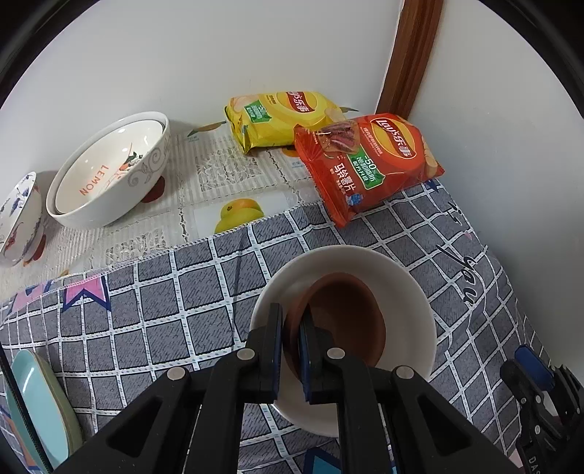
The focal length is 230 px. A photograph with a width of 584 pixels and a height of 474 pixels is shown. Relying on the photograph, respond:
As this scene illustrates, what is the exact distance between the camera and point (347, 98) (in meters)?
0.376

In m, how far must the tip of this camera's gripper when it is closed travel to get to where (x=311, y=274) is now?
0.033

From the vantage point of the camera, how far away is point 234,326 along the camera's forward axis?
17.2 centimetres

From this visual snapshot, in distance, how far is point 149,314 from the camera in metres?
0.168

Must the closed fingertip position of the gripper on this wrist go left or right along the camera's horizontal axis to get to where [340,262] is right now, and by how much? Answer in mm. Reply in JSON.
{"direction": "right", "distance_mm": 36}

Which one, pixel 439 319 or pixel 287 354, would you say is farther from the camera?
pixel 439 319

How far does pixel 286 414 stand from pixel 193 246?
0.166m

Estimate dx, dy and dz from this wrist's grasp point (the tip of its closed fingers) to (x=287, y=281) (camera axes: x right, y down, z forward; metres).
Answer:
(-0.001, -0.017, 0.010)

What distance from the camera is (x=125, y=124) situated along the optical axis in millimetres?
231

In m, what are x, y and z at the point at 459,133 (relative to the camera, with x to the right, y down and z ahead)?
(0.329, -0.231, 0.291)

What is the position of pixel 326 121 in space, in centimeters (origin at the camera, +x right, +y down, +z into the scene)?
(5.3, -18.5, 27.2)

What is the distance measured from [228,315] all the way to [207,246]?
0.226 ft

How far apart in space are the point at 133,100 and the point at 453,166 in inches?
23.17

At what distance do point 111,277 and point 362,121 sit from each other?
1.070ft

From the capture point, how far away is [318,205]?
0.232m

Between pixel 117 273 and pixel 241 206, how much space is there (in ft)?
0.489

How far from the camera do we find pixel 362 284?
12.9 centimetres

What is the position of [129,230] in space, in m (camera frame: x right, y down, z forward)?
(-0.177, -0.025, 0.203)

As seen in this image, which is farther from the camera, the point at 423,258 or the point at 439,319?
the point at 423,258

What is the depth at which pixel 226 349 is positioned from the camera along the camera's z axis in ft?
0.534

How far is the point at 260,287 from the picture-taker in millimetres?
189

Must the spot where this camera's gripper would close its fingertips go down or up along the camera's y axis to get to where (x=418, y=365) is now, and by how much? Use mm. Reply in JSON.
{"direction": "down", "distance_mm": 40}

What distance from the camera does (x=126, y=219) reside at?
0.702ft

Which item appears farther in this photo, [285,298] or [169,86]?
[169,86]

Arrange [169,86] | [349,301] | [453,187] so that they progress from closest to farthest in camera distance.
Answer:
1. [349,301]
2. [169,86]
3. [453,187]

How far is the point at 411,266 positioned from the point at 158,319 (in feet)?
0.804

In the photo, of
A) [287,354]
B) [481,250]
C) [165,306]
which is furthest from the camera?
[481,250]
